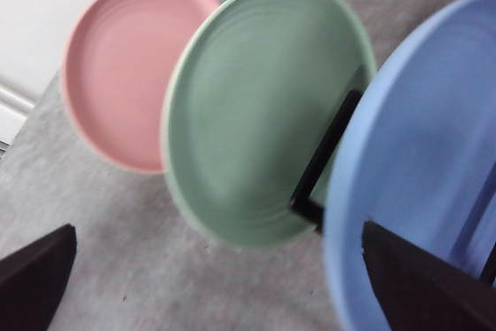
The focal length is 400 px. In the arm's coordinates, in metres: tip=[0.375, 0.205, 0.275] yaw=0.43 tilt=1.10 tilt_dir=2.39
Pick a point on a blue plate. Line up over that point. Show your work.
Blue plate: pixel (425, 185)
Going straight down, the gripper lands at: (322, 287)
Offset right in the picture ≈ 0.044 m
Offset up in the picture ≈ 0.061 m
Picture right, in the arm's axes = (cos(yaw), sin(yaw)) = (cos(0.43), sin(0.43)) = (0.909, 0.417)
Picture up, in the arm's axes = (-sin(yaw), cos(yaw)) = (-0.417, 0.909)
Move = offset right * picture right + offset up * picture up = 0.044 * (0.909, 0.417) + 0.061 * (-0.417, 0.909) = (0.015, 0.074) m
Target = tip + move = (0.375, 0.205) + (0.015, 0.074) = (0.390, 0.279) m
Distance to move = sqrt(0.015^2 + 0.074^2) = 0.076 m
Already lined up (within 0.02 m)? 0.076 >= 0.02, so no
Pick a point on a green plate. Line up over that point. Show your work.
Green plate: pixel (261, 106)
Going straight down, the gripper lands at: (322, 287)
Offset right in the picture ≈ -0.048 m
Offset up in the picture ≈ 0.153 m
Picture right, in the arm's axes = (cos(yaw), sin(yaw)) = (cos(0.43), sin(0.43)) = (0.909, 0.417)
Picture up, in the arm's axes = (-sin(yaw), cos(yaw)) = (-0.417, 0.909)
Move = offset right * picture right + offset up * picture up = -0.048 * (0.909, 0.417) + 0.153 * (-0.417, 0.909) = (-0.107, 0.119) m
Target = tip + move = (0.375, 0.205) + (-0.107, 0.119) = (0.268, 0.324) m
Distance to move = sqrt((-0.107)^2 + 0.119^2) = 0.160 m
Already lined up (within 0.02 m)? 0.160 >= 0.02, so no
